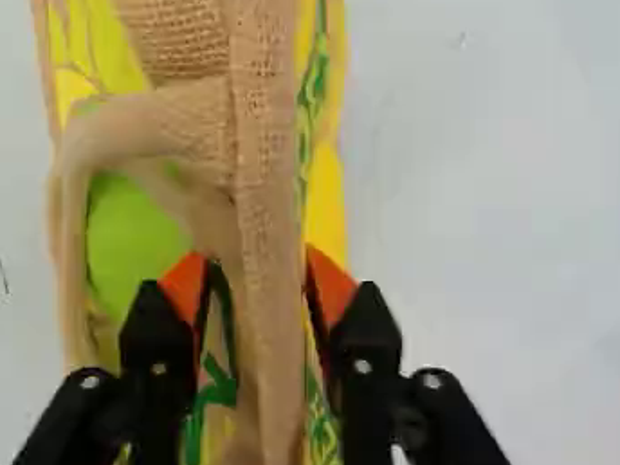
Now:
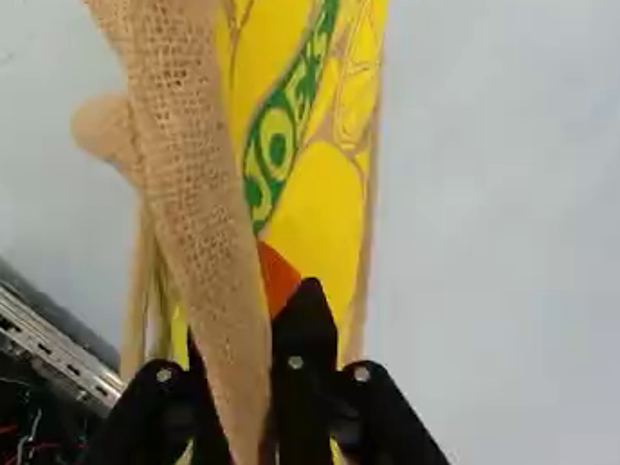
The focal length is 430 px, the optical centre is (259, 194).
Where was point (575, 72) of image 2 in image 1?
[561, 243]
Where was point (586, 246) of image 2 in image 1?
[534, 457]
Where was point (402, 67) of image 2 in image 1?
[356, 187]
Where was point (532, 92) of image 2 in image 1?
[508, 256]
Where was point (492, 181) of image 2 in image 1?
[441, 359]
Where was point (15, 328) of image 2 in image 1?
out of view
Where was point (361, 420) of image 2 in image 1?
on the gripper
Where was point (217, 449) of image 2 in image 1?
on the gripper
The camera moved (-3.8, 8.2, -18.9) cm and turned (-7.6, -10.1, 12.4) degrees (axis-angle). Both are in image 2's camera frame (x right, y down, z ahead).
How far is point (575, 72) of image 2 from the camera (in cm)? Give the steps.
In image 1: (561, 243)
Lens distortion: small
Corrected for the turn = (561, 243) rotated by (7.6, 10.1, -12.4) degrees = (691, 103)
Parallax in x = 691 − 575 = 116 px
Pixels from centre = 691 − 259 = 432 px
Depth = (focal length × move right − pixels from centre × move ahead) ÷ parallax = (430 × (-3.8) − 432 × (-18.9)) ÷ 116 = (-1634 − (-8164.8)) ÷ 116 = 6530.8 ÷ 116 = 56.3 cm
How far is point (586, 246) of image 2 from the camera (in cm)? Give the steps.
In image 1: (534, 457)
Lens distortion: small
Corrected for the turn = (534, 457) rotated by (7.6, 10.1, -12.4) degrees = (683, 340)
Parallax in x = 683 − 586 = 97 px
Pixels from centre = 683 − 259 = 424 px
Depth = (focal length × move right − pixels from centre × move ahead) ÷ parallax = (430 × (-3.8) − 424 × (-18.9)) ÷ 97 = (-1634 − (-8013.6)) ÷ 97 = 6379.6 ÷ 97 = 65.8 cm
